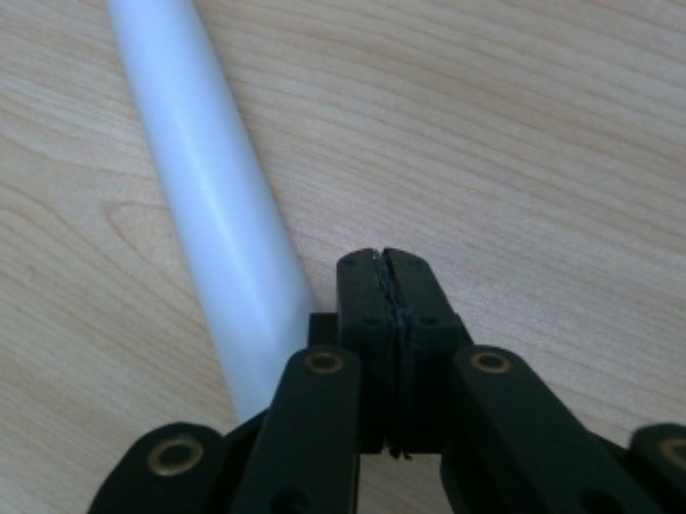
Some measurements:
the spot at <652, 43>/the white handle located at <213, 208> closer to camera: The white handle located at <213, 208>
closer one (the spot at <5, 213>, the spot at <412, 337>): The spot at <412, 337>
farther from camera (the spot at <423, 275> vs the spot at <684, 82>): The spot at <684, 82>
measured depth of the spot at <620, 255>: 12.3 cm
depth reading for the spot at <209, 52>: 13.1 cm
